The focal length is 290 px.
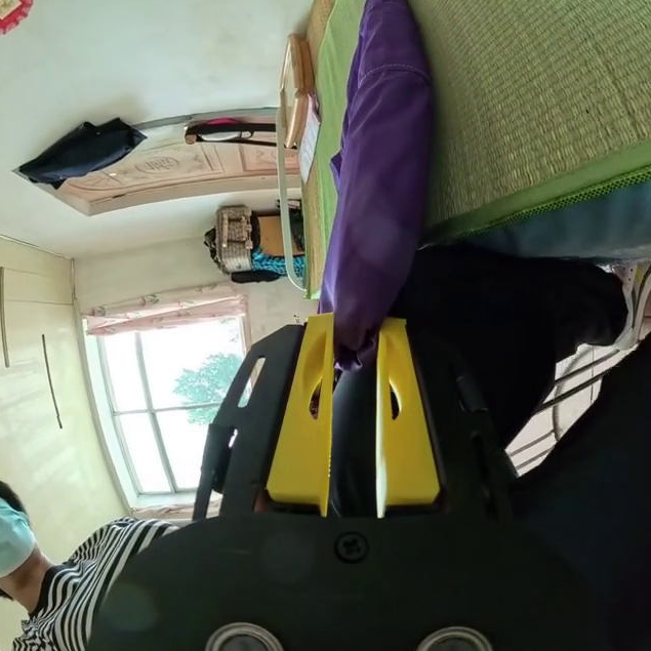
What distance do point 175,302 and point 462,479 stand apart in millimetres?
3252

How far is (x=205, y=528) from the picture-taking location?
0.048 meters

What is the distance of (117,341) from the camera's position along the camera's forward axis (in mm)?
3031

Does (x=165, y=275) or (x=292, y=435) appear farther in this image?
(x=165, y=275)

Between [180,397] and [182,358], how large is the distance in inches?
19.29

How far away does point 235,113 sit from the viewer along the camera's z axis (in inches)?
46.34

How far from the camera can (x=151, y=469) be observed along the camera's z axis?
3259mm

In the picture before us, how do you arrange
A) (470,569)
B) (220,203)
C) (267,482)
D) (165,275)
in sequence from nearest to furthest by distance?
(470,569), (267,482), (220,203), (165,275)

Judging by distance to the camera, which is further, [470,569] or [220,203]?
[220,203]

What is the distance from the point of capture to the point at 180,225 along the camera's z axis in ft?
8.390

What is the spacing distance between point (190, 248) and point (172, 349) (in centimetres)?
115.9

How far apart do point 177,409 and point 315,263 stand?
3103 millimetres

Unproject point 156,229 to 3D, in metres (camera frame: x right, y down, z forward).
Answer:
(-1.700, -0.944, 2.516)

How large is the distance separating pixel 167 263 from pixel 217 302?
0.726m

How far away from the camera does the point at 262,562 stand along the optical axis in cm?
4.2

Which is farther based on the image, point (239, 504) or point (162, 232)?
point (162, 232)

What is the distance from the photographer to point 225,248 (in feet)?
7.594

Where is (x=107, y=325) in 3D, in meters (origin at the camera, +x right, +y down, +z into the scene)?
(-2.524, -0.001, 2.795)

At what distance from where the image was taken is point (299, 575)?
0.040 m

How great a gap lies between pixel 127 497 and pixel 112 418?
42.97 inches

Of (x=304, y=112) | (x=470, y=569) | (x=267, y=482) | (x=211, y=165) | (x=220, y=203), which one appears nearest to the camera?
(x=470, y=569)

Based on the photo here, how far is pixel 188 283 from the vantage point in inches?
115.56

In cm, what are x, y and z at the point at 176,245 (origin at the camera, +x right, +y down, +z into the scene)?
(-163.8, -86.2, 286.3)
